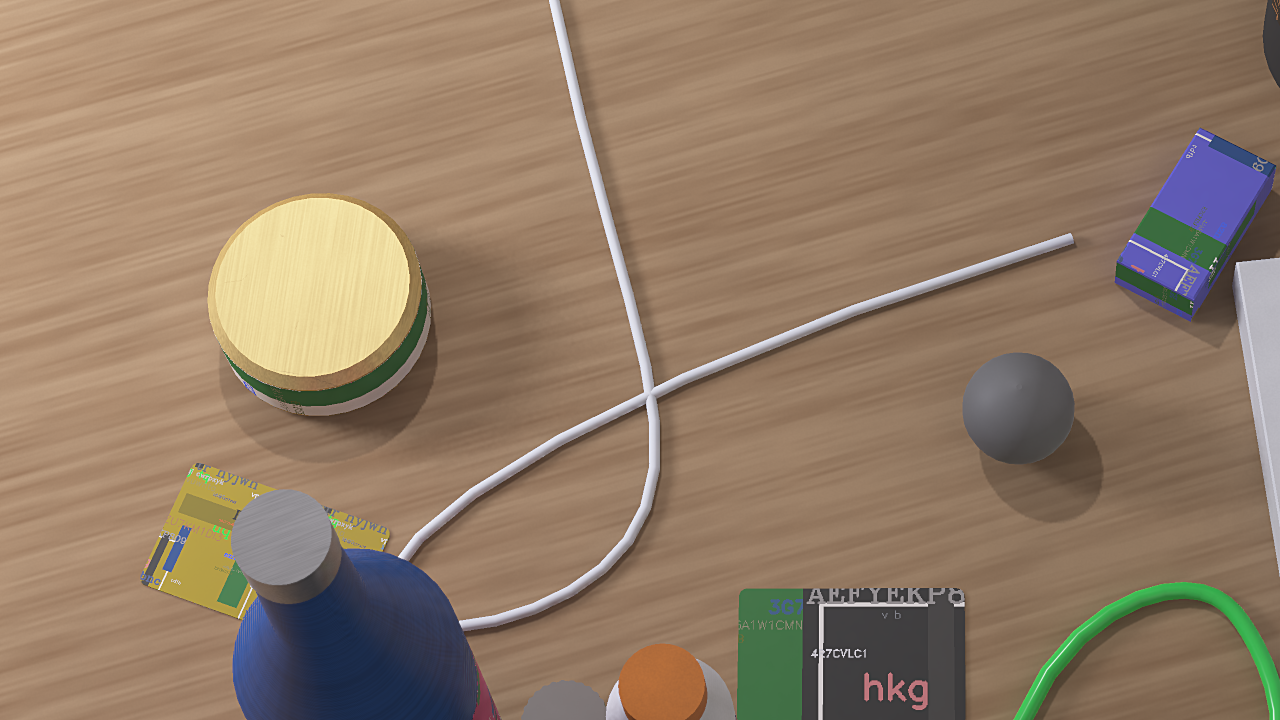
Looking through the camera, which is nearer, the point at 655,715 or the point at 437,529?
the point at 655,715

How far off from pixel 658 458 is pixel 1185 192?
9.08 inches

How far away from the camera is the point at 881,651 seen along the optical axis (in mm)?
1269

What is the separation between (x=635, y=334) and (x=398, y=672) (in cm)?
29.9

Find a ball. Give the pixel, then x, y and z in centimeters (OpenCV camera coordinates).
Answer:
(1018, 408), at (14.2, 1.8, 125.9)

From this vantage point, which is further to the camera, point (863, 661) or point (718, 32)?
point (718, 32)

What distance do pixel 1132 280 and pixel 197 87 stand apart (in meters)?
0.394

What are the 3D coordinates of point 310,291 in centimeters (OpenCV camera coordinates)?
(-12.9, -2.7, 131.1)

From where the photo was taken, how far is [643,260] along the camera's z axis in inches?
52.86

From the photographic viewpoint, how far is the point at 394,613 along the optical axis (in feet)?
3.459

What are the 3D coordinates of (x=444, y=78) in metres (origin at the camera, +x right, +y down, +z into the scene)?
(-0.081, -0.116, 1.383)

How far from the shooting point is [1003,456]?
1271 millimetres

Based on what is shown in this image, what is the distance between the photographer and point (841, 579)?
1.282 meters

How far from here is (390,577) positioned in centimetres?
106.7

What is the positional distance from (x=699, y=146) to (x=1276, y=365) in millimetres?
250

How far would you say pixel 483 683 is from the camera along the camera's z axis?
1.140 metres

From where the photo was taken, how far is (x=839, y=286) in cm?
133.0

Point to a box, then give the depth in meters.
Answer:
(1195, 224), 1.303 meters

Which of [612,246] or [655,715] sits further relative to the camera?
[612,246]
